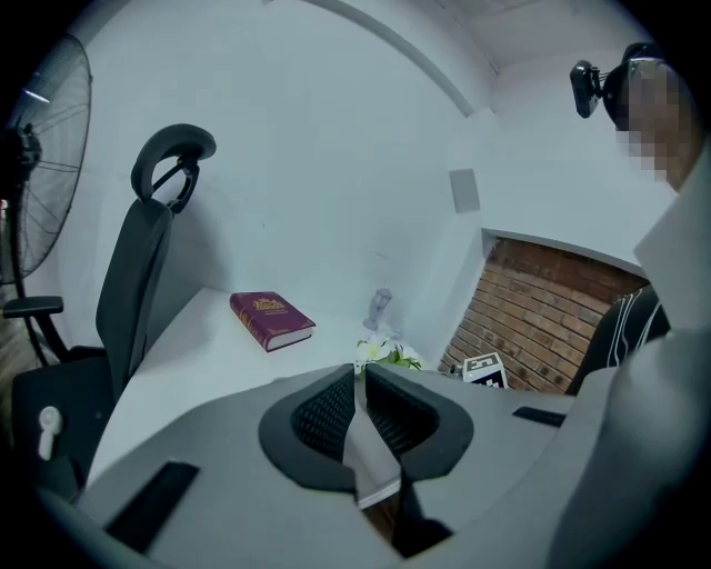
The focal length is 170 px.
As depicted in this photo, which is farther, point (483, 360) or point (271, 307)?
point (271, 307)

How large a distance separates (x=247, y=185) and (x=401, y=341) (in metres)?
0.82

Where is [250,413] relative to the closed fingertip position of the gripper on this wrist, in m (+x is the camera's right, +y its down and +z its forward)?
(-0.048, -0.003, -0.062)

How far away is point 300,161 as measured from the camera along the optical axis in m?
0.46

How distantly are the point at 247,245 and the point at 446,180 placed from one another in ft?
3.08

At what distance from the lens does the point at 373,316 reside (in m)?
0.72

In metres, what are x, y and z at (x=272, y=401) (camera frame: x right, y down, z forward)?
(-0.035, 0.050, 0.057)

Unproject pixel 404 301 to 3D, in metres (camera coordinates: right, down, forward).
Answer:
(0.251, 0.098, 0.852)

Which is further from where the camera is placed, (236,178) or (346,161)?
(346,161)

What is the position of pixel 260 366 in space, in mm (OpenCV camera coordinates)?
(-197, 170, 295)

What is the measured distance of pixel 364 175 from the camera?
56.4 centimetres

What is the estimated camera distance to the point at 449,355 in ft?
2.81

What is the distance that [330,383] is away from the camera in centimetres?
7.8

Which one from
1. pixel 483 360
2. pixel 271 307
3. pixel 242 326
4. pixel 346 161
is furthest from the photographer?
pixel 346 161

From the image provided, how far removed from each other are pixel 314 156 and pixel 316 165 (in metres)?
0.03

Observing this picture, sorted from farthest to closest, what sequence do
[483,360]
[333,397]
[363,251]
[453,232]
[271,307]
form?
[453,232] → [363,251] → [271,307] → [483,360] → [333,397]

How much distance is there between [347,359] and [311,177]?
1.911ft

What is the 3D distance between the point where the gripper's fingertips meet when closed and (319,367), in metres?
0.31

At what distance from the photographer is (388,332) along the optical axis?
666mm

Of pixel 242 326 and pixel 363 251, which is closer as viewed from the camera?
pixel 242 326

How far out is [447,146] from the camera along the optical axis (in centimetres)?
66.1

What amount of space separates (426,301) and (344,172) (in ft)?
2.38

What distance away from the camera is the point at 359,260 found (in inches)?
26.41

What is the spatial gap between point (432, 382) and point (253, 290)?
613 millimetres

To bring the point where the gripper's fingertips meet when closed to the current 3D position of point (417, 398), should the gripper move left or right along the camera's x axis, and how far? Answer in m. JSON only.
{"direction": "right", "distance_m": 0.018}

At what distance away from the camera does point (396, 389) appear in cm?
7.4

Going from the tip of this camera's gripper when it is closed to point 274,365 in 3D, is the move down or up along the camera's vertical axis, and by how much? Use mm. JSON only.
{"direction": "down", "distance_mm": 122}
